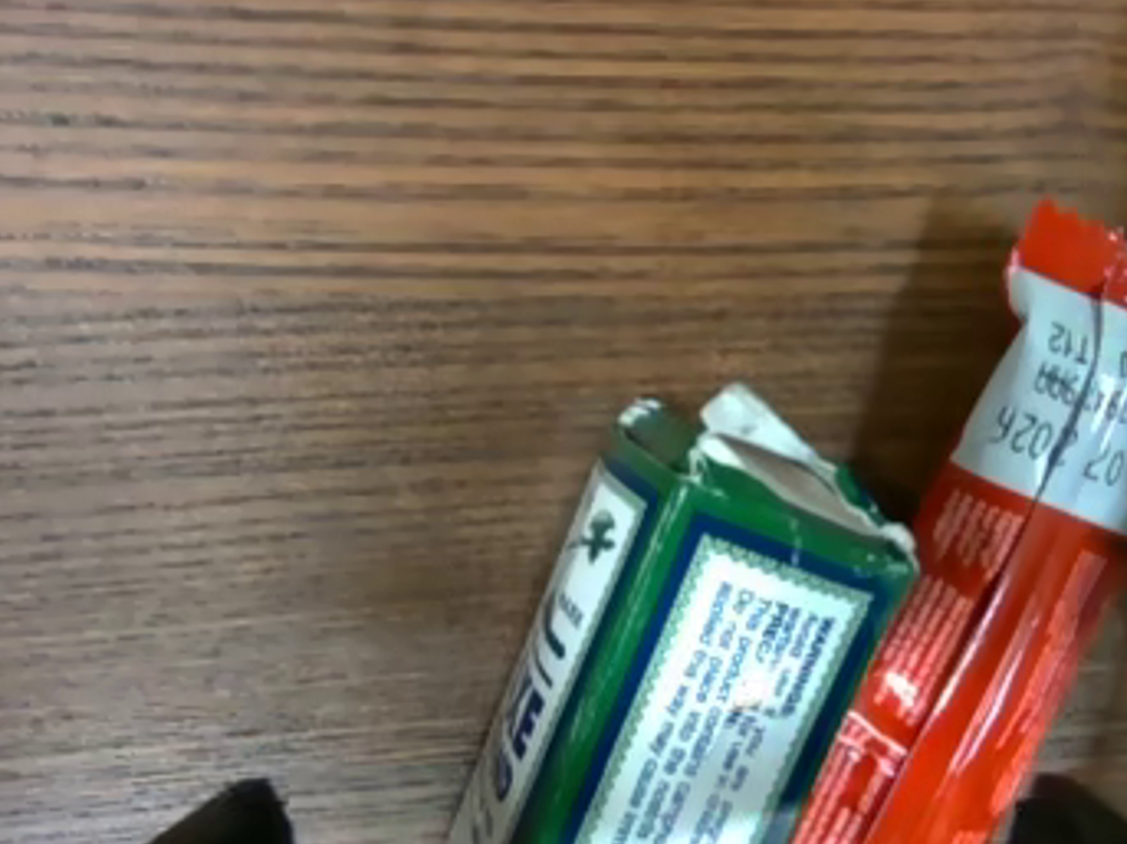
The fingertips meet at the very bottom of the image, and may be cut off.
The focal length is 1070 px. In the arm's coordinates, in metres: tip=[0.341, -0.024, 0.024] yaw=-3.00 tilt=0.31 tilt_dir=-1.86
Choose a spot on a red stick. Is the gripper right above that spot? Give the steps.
Red stick: pixel (1003, 684)
Where the gripper would land: (643, 816)
Gap right in the picture: about 0.045 m
Gap up in the picture: about 0.003 m
Picture right, in the arm's axes = (cos(yaw), sin(yaw)) = (cos(-3.00), sin(-3.00)) = (-0.990, -0.141)
Picture up, in the arm's axes = (-sin(yaw), cos(yaw)) = (0.141, -0.990)
Move = gap right * picture right + gap up * picture up = 0.045 * (-0.990, -0.141) + 0.003 * (0.141, -0.990) = (-0.044, -0.009) m
New position = tip + move = (0.341, -0.024) + (-0.044, -0.009) = (0.297, -0.033) m
Length of the move = sqrt((-0.044)^2 + (-0.009)^2) = 0.045 m
Lined up (within 0.02 m)? 0.045 >= 0.02, so no
